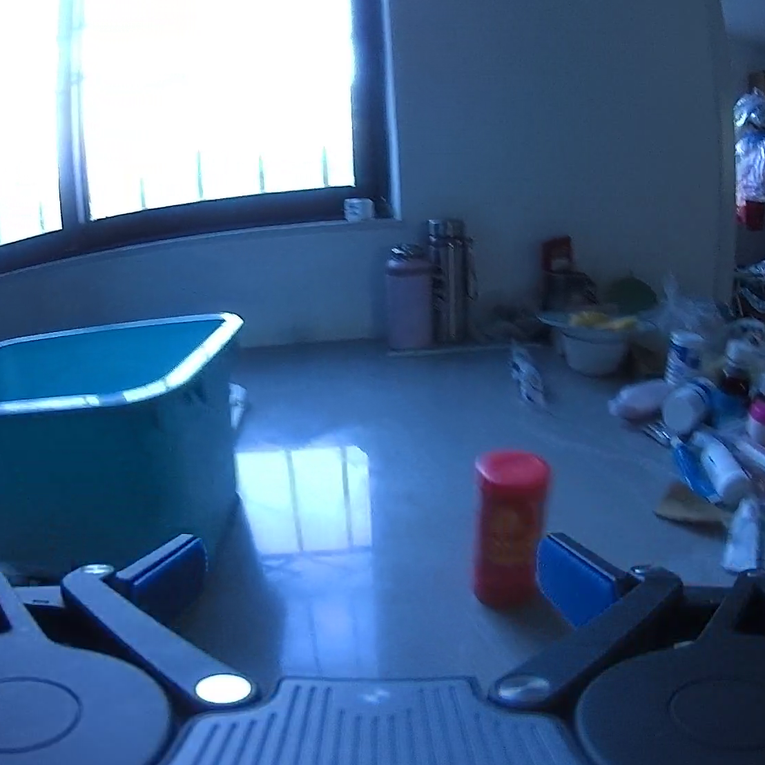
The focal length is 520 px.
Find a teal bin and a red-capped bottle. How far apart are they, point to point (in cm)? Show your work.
Teal bin: pixel (52, 453), depth ≈ 28.4 cm
Red-capped bottle: pixel (512, 481), depth ≈ 30.3 cm
Gap across the image ≈ 29.1 cm
Depth gap = 30.3 − 28.4 = 1.9 cm
Straight-line distance = √(gap across the image² + depth gap²) = √(29.1² + 1.9²) = 29.2 cm
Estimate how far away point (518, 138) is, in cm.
88.2
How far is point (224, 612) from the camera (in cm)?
34.5
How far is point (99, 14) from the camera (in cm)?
80.2
